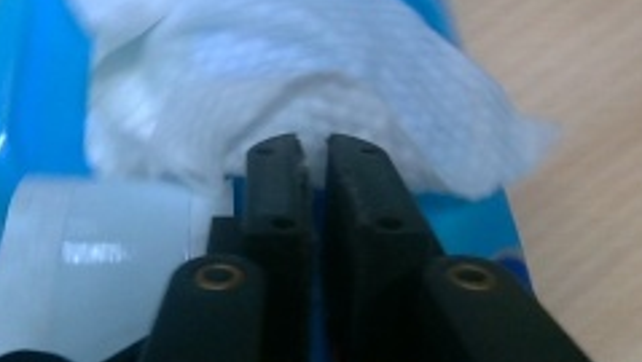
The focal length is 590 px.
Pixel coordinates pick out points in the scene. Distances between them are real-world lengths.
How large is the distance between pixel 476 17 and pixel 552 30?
23mm

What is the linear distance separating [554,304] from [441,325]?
0.324ft

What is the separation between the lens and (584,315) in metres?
0.150

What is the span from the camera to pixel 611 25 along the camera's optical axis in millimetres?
183

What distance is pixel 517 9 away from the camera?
0.624ft

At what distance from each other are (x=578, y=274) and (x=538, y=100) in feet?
0.170

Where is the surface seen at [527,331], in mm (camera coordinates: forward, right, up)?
(63, 21, -15)

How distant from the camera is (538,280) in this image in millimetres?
155

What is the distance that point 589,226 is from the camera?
0.159m

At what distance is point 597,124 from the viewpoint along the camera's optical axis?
0.559 feet

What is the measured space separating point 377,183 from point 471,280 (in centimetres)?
2.2

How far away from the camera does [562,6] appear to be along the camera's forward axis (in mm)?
189

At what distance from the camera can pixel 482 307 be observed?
0.066m

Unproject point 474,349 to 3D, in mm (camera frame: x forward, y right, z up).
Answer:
(59, 15, -16)

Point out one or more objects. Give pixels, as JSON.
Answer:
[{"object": "white wet wipe", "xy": [280, 65]}]
